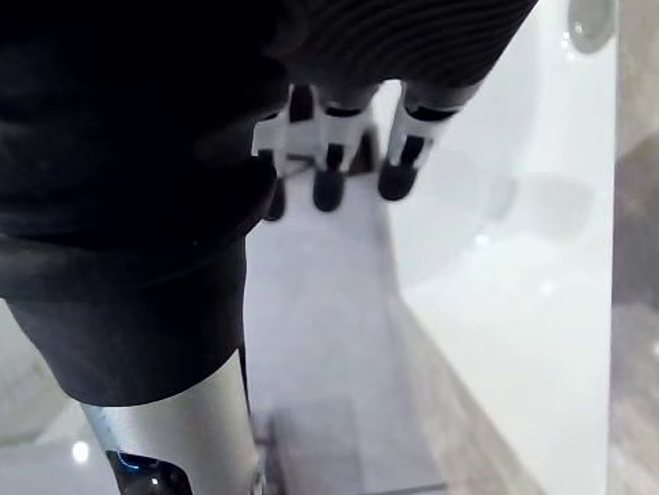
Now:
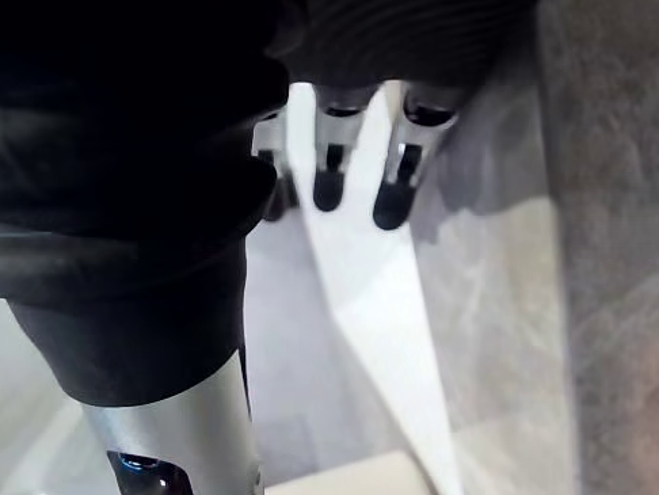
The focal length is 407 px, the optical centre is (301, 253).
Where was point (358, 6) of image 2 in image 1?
on the gripper
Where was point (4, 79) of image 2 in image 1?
on the gripper
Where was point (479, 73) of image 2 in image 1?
on the gripper
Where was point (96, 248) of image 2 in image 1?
on the gripper
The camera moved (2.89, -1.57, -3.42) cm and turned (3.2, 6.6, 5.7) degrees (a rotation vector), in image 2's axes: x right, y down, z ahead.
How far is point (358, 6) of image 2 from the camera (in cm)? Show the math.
In image 1: it moves with the camera, so can't triangulate
Depth: about 7.5 cm
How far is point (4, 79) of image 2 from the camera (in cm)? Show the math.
In image 1: it moves with the camera, so can't triangulate
Depth: about 4.3 cm
